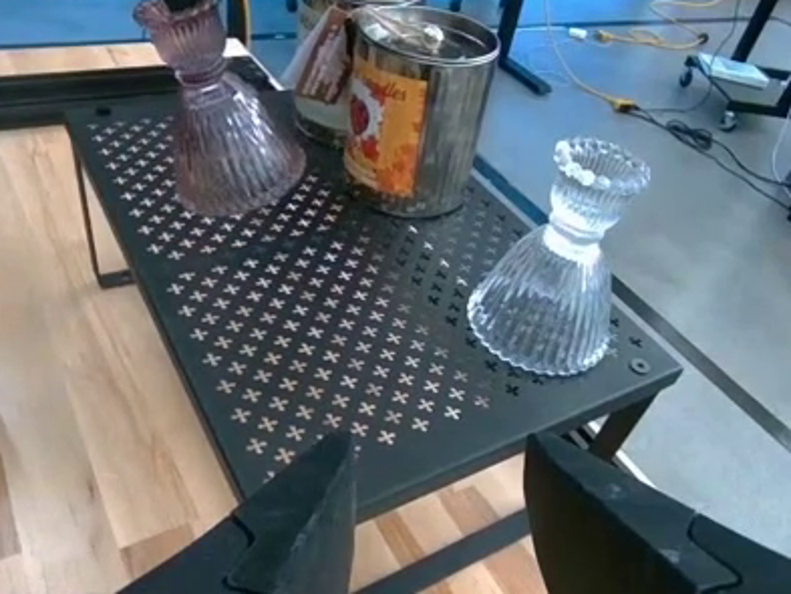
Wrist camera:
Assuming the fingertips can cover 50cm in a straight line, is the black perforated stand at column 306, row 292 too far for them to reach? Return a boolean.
False
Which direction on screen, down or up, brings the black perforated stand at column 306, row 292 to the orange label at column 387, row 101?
Up
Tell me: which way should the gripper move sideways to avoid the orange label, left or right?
Right
